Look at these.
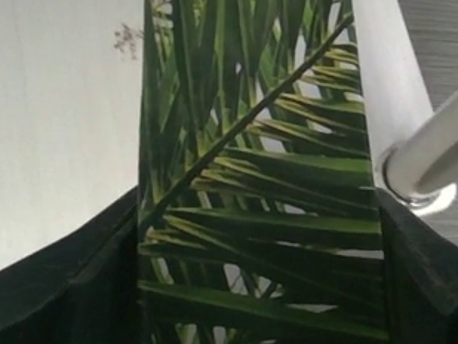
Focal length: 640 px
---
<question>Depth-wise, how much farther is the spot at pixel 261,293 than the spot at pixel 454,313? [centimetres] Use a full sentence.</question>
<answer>Compared with the spot at pixel 454,313, the spot at pixel 261,293 is farther from the lens by 3.1 cm.</answer>
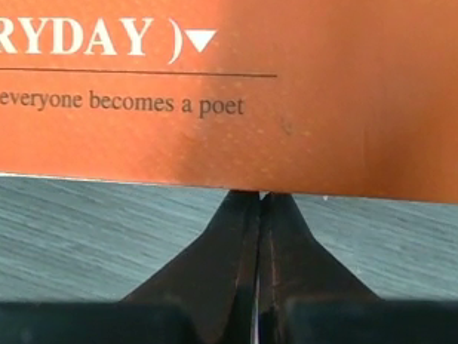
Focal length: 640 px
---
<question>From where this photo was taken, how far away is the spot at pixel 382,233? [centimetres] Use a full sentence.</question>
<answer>The spot at pixel 382,233 sits 21.1 cm from the camera.</answer>
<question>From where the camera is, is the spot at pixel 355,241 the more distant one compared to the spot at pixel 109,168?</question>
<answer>Yes.</answer>
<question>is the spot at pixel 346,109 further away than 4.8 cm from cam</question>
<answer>Yes.</answer>
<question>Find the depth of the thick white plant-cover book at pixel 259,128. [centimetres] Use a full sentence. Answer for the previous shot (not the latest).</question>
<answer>The camera sees the thick white plant-cover book at pixel 259,128 at a depth of 11.2 cm.</answer>
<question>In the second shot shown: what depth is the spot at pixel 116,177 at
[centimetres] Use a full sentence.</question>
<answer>In camera coordinates, the spot at pixel 116,177 has a depth of 12.1 cm.</answer>
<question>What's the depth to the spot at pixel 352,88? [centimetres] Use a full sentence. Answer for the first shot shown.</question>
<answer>The range from the camera to the spot at pixel 352,88 is 11.2 cm.</answer>
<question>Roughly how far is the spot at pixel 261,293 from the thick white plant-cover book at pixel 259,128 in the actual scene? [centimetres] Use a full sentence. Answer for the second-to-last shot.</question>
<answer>The distance separating the spot at pixel 261,293 and the thick white plant-cover book at pixel 259,128 is roughly 2.8 cm.</answer>
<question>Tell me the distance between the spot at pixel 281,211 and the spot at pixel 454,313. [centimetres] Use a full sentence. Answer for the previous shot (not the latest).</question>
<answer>The 3D distance between the spot at pixel 281,211 and the spot at pixel 454,313 comes to 4.0 cm.</answer>
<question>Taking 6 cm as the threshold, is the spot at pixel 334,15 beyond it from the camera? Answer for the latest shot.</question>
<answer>Yes.</answer>
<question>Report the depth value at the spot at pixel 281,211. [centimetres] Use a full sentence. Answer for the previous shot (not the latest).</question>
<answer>Looking through the camera, the spot at pixel 281,211 is about 10.8 cm away.</answer>
